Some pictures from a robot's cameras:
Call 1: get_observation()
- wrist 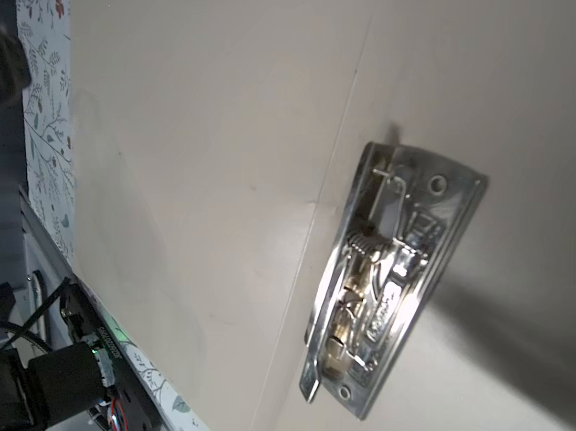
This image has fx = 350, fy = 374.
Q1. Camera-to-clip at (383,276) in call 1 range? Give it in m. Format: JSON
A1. {"result_m": 0.132}

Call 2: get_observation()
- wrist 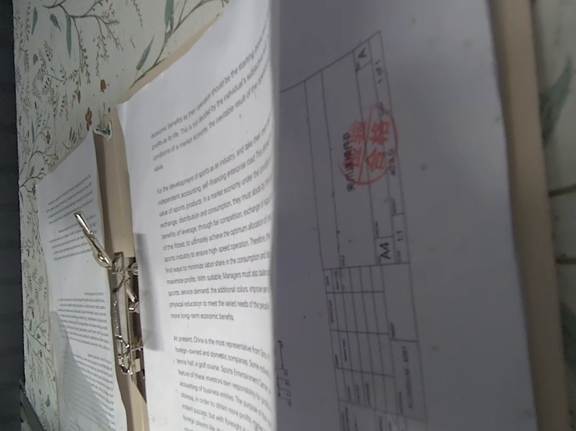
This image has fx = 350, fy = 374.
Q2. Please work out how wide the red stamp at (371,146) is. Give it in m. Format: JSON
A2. {"result_m": 0.019}

